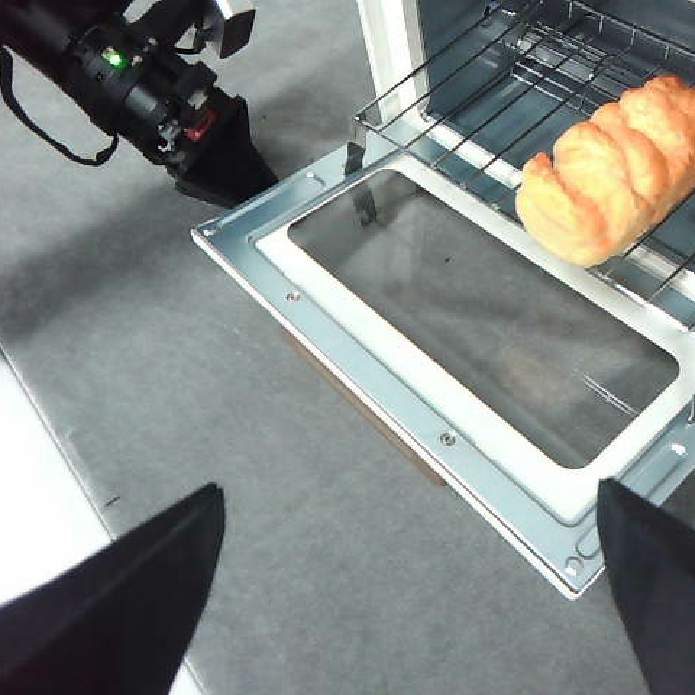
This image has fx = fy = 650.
Does the oven at (535, 375) lie on the left-hand or right-hand side of the gripper? Right
For alignment with the bread at (632, 159), what lateral step should the arm take? Right by 9.8 centimetres
how far do I still have to push forward to be even with the oven at (535, 375) 23.8 centimetres
Along the tool's pointing axis, how far past the tip is the bread at (632, 159)? 19.7 centimetres
